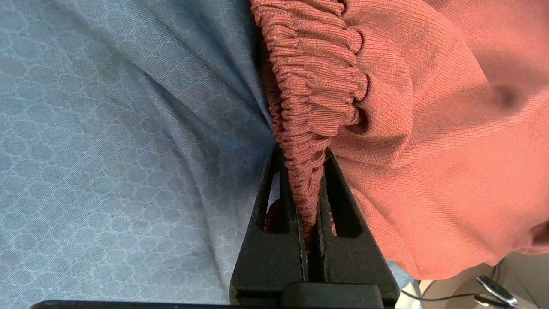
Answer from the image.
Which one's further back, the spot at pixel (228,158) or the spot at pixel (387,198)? spot at pixel (387,198)
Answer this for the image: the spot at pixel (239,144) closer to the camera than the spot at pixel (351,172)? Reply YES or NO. YES
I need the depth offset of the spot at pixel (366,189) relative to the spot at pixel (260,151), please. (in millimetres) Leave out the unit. 26
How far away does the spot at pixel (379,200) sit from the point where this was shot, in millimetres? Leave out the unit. 162
